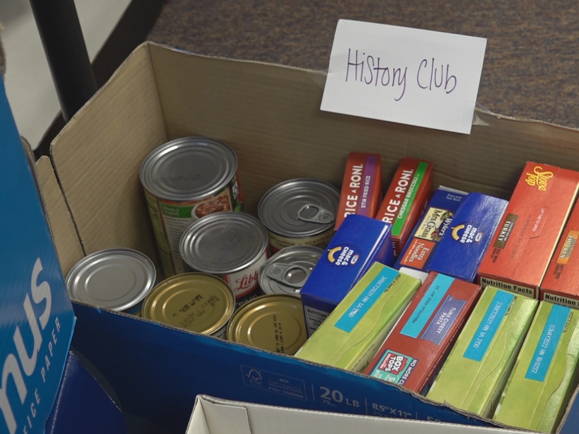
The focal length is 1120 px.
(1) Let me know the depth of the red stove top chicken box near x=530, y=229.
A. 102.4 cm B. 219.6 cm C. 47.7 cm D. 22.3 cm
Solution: A.
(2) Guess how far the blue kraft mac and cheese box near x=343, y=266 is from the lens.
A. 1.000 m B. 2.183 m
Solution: A.
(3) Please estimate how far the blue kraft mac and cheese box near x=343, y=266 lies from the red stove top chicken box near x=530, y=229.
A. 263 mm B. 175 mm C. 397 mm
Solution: B.
